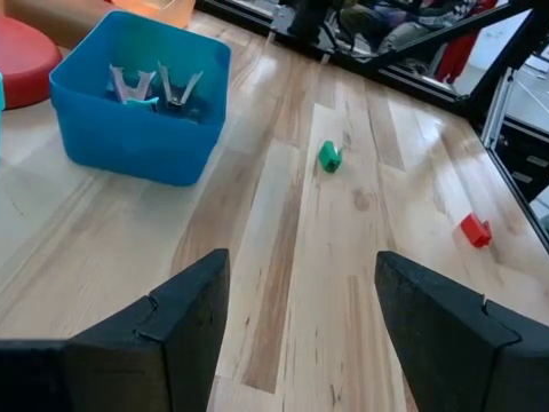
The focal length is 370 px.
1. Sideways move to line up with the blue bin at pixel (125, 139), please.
Left 12.0 centimeters.
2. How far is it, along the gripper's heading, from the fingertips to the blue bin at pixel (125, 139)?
18.1 centimeters.
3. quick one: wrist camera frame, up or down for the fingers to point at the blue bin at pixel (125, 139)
Up.
